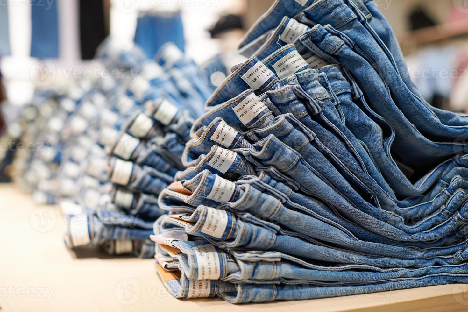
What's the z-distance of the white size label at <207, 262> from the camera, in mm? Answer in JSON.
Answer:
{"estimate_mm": 713}
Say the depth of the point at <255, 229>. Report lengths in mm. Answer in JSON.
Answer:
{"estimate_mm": 709}
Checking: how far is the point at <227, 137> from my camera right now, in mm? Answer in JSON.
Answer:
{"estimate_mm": 749}
